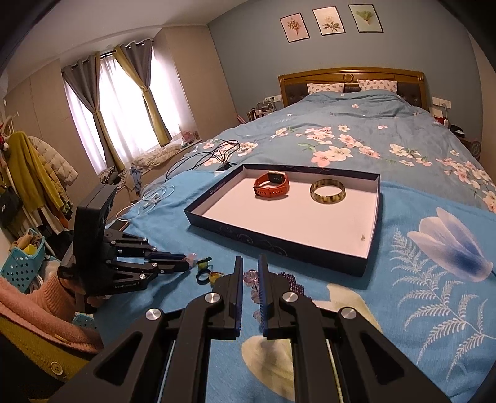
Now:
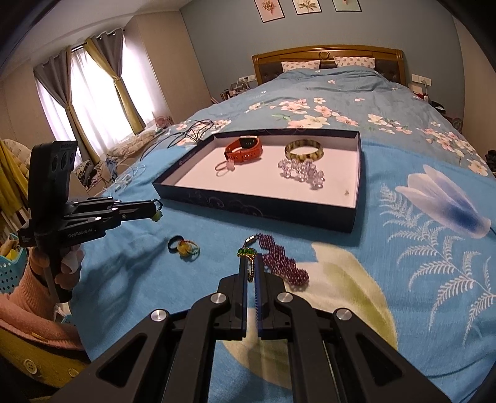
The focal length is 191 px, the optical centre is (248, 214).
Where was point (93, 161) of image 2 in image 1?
[118, 168]
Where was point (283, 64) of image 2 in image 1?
[308, 85]
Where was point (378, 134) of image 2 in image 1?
[399, 167]
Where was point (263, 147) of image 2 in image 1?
[290, 183]
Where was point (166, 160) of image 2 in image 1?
[195, 184]
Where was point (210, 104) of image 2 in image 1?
[237, 123]
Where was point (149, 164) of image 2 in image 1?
[178, 184]
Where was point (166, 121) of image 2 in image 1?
[192, 136]
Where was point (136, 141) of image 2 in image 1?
[162, 153]
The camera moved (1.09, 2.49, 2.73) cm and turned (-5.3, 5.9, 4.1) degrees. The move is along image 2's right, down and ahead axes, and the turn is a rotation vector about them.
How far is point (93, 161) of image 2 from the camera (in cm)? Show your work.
In image 1: (118, 168)
Lens distortion: too large to triangulate
Depth by eye ≈ 165.0 cm
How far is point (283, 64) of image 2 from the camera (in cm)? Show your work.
In image 1: (308, 85)
Lens distortion: too large to triangulate
Depth by eye ≈ 162.6 cm
